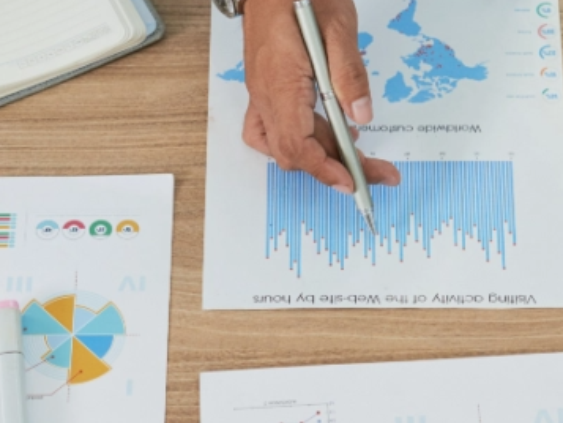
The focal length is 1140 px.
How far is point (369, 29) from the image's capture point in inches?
36.1

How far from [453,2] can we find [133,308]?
0.36 metres

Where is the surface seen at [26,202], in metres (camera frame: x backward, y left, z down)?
(-0.86, 0.19, -0.01)

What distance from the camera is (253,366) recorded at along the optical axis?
2.61ft

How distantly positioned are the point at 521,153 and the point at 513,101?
0.15 feet

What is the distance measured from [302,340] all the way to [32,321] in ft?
0.64

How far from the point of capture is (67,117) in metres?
0.89

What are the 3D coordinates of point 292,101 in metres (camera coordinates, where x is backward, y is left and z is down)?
(-0.83, -0.01, -0.08)

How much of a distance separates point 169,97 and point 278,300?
0.63 feet

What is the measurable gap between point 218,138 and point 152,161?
5cm

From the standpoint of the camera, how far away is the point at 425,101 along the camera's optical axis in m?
0.89

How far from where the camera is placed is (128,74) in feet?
2.96

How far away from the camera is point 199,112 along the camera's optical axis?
35.0 inches

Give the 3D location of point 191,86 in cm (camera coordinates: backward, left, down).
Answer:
(-90, 7, -10)

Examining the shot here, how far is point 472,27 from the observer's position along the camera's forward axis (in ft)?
3.01

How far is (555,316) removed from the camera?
2.66ft

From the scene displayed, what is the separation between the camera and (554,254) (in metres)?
0.83

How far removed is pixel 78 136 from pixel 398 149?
247 millimetres
